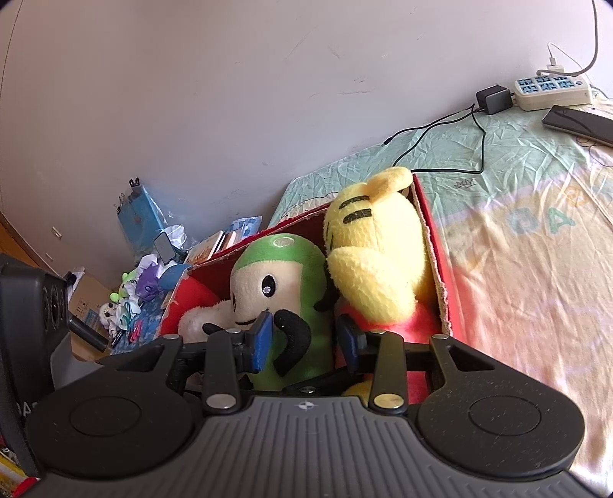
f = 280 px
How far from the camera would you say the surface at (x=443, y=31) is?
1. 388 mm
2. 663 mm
1. 388 mm
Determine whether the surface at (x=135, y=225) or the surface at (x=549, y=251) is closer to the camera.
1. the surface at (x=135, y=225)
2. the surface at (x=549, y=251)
2. the surface at (x=549, y=251)
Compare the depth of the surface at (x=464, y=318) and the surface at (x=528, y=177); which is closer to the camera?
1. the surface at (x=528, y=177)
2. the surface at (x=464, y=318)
2. the surface at (x=464, y=318)
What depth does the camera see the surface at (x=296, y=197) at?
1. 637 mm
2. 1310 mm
1. 637 mm
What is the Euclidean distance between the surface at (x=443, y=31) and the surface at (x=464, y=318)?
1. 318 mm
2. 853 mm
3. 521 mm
3. 521 mm
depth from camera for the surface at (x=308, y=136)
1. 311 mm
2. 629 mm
2. 629 mm
